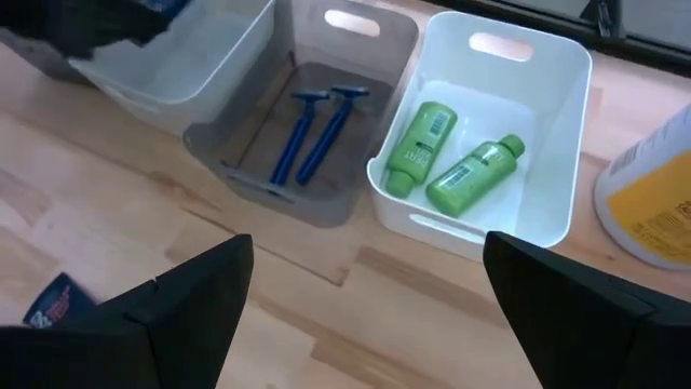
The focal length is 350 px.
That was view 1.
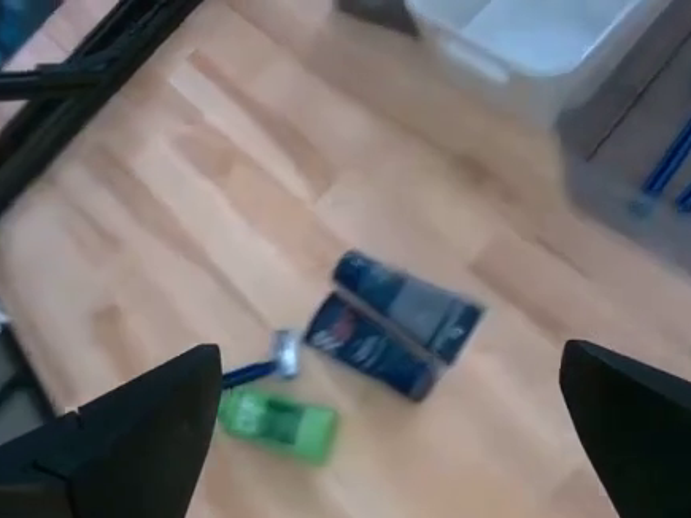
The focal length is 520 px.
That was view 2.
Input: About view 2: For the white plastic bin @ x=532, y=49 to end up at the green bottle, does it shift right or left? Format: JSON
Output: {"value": "left"}
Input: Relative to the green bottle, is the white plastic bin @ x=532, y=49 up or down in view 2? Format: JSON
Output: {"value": "up"}
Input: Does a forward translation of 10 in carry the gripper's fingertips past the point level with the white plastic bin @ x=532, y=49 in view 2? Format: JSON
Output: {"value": false}
